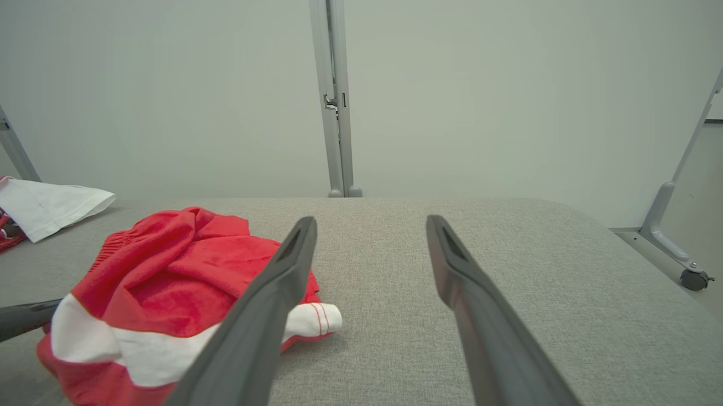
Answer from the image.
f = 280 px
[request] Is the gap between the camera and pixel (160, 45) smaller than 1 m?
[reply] Yes.
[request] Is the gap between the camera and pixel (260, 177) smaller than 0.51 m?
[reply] No.
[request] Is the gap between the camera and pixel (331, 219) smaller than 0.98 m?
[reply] Yes.
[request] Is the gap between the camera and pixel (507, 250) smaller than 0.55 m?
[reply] Yes.
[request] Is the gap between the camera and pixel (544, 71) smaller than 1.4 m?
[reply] Yes.
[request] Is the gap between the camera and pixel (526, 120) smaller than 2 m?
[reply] Yes.
